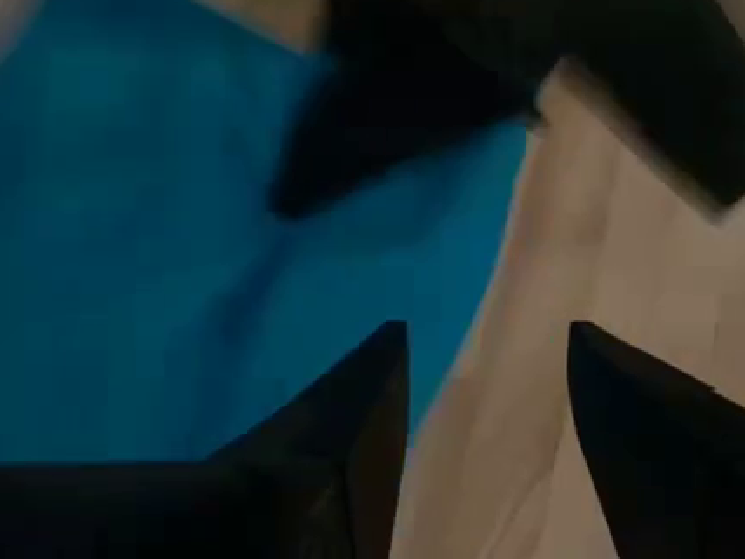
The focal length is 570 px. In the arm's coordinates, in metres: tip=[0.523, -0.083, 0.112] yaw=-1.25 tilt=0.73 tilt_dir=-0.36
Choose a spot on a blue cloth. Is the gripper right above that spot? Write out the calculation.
Blue cloth: at (119, 314)
Going straight down, the gripper lands at: (329, 354)
Offset right in the picture ≈ -0.067 m
Offset up in the picture ≈ 0.012 m
Picture right, in the arm's axes = (cos(yaw), sin(yaw)) = (cos(-1.25), sin(-1.25)) = (0.315, -0.949)
Picture up, in the arm's axes = (-sin(yaw), cos(yaw)) = (0.949, 0.315)
Move = offset right · picture right + offset up · picture up = -0.067 · (0.315, -0.949) + 0.012 · (0.949, 0.315) = (-0.010, 0.067) m
New position = tip + move = (0.523, -0.083) + (-0.010, 0.067) = (0.513, -0.016) m
Distance to move = √((-0.010)² + 0.067²) = 0.068 m
Lined up (within 0.02 m)? 0.068 ≥ 0.02, so no
